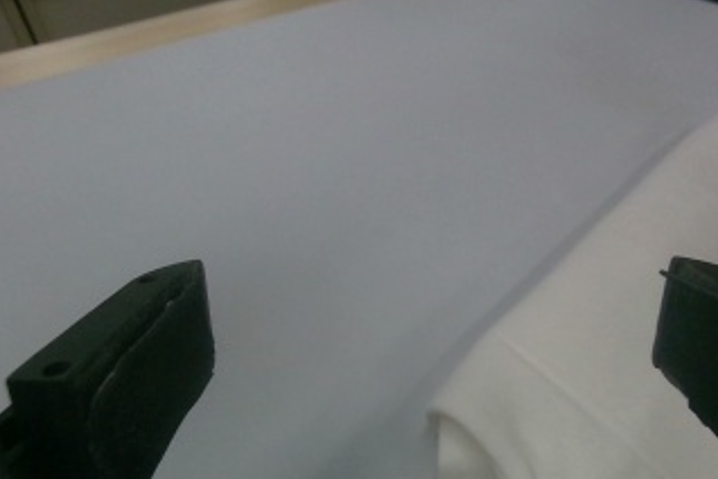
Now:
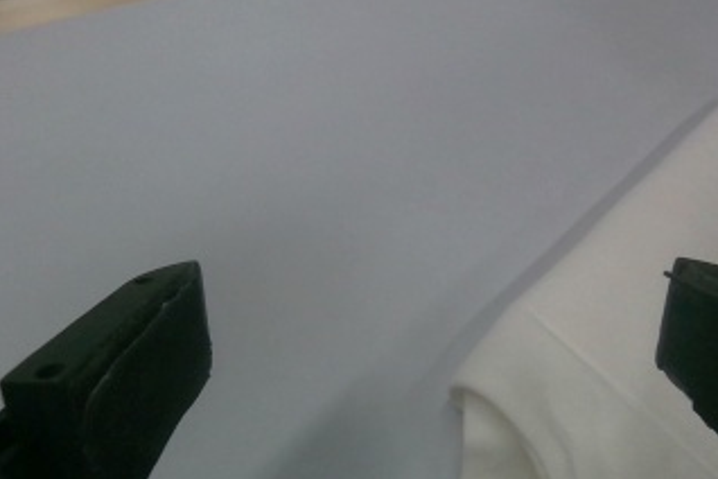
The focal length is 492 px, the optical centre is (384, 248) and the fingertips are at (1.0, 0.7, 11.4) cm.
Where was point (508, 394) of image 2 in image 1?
[479, 418]
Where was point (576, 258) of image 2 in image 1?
[549, 287]
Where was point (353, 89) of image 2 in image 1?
[345, 125]
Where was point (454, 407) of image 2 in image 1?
[432, 432]
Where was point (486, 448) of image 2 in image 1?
[459, 470]
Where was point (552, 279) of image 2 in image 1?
[525, 306]
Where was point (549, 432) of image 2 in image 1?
[519, 453]
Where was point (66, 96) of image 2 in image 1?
[71, 143]
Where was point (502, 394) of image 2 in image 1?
[474, 418]
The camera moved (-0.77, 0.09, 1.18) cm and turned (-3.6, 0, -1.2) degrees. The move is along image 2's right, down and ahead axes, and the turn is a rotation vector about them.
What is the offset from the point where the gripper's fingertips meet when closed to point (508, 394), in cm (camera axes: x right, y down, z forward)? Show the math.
Same point in image 1: (479, 418)
Lens distortion: small
Without the rotation = (479, 418) rotated by (3.6, 0, 1.2) degrees = (474, 386)
Disparity in x = 474 − 508 = -34 px
Pixels from centre = 474 − 384 = 90 px
Depth = (focal length × move right − pixels from centre × move ahead) ÷ disparity = (492 × (-0.77) − 90 × 1.18) ÷ (-34) = (-378.84 − 106.2) ÷ (-34) = -485.04 ÷ (-34) = 14.3 cm
Right of the camera = (x − centre x) × depth ÷ focal length = (508 − 384) × 14.3 ÷ 492 = 3.6 cm
Down from the camera = (y − centre y) × depth ÷ focal length = (394 − 248) × 14.3 ÷ 492 = 4.2 cm
From the fingertips = (right, down, depth) − fingertips = (3.6, 4.2, 14.3) − (1.0, 0.7, 11.4) = (2.6, 3.5, 2.9) cm
Between the fingers? no
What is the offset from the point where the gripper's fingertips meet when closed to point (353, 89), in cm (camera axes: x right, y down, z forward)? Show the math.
Same point in image 1: (345, 125)
Lens distortion: small
Without the rotation = (345, 125) rotated by (3.6, 0, 1.2) degrees = (347, 91)
Disparity in x = 347 − 353 = -6 px, too small to triangulate
Estimated depth ≈ 25.4 cm
Right of the camera = (x − centre x) × depth ÷ focal length = (353 − 384) × 25.4 ÷ 492 = -1.6 cm
Down from the camera = (y − centre y) × depth ÷ focal length = (89 − 248) × 25.4 ÷ 492 = -8.2 cm
From the fingertips = (right, down, depth) − fingertips = (-1.6, -8.2, 25.4) − (1.0, 0.7, 11.4) = (-2.6, -8.9, 14.0) cm
Between the fingers? no
